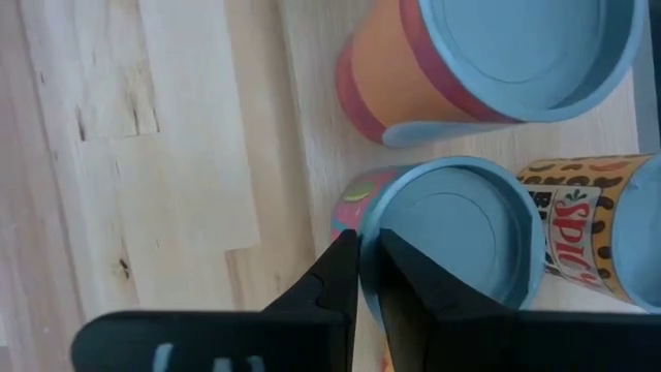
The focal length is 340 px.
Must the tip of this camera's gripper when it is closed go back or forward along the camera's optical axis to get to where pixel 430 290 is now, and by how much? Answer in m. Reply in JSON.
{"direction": "back", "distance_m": 0.042}

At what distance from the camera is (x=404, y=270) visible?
0.08 metres

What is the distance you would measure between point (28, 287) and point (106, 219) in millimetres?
50

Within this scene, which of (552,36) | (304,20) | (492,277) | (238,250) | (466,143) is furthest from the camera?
(238,250)

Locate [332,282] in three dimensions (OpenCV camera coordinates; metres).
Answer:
(-0.001, 0.019, 0.070)

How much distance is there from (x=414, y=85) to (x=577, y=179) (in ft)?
0.33

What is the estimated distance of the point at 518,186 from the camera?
0.12 metres

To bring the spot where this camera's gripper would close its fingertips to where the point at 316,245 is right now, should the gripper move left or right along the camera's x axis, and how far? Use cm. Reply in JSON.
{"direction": "left", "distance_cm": 1.9}

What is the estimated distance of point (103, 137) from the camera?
0.17m

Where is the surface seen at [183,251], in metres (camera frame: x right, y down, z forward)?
(-0.084, 0.034, 0.185)

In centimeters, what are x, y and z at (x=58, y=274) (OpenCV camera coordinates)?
(-14.3, 4.4, 17.2)

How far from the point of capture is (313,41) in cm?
15.2

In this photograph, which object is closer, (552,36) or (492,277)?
(552,36)

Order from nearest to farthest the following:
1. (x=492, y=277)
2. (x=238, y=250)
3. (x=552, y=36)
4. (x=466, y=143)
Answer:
1. (x=552, y=36)
2. (x=492, y=277)
3. (x=466, y=143)
4. (x=238, y=250)

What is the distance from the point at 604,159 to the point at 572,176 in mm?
14

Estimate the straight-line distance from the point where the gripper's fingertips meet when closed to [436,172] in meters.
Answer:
0.03

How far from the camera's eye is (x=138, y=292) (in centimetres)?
18.1

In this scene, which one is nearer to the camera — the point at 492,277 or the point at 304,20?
the point at 492,277

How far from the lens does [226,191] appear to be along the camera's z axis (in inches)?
7.43

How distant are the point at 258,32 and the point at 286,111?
0.153 ft

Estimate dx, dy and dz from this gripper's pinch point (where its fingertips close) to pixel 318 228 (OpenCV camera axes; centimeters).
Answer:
(-1.8, 0.0, 4.7)

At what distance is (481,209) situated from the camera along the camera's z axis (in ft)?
0.39

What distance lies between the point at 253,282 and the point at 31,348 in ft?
0.38

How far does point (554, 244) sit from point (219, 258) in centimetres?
16.8

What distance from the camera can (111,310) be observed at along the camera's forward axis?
0.597 ft

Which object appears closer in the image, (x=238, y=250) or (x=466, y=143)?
(x=466, y=143)

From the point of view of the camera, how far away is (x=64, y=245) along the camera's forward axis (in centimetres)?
17.2
